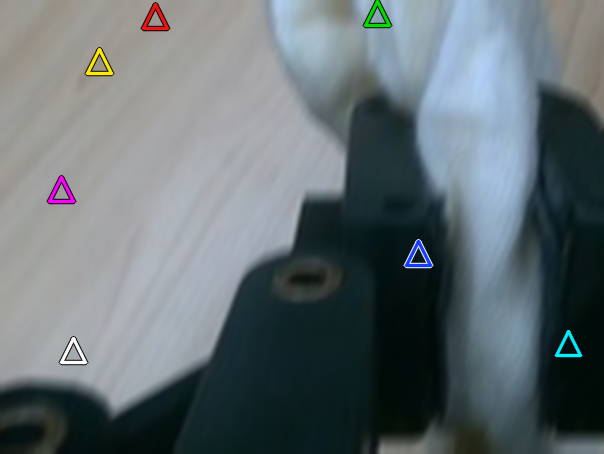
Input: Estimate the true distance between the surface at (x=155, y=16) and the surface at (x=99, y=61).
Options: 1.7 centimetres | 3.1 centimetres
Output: 3.1 centimetres
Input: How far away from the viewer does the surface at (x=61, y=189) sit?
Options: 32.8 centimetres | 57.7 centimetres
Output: 32.8 centimetres
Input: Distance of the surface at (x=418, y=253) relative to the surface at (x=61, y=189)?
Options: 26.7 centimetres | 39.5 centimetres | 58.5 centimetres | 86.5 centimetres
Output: 26.7 centimetres
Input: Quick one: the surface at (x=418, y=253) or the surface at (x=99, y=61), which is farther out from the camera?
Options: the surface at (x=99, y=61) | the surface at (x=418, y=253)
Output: the surface at (x=99, y=61)
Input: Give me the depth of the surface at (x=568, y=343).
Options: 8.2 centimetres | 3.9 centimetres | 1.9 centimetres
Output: 8.2 centimetres
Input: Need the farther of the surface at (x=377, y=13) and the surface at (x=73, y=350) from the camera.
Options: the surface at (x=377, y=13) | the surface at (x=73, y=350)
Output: the surface at (x=73, y=350)
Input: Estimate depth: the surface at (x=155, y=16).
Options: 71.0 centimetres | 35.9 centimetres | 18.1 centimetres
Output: 35.9 centimetres
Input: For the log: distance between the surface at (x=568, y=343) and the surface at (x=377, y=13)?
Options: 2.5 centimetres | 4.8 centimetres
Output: 4.8 centimetres
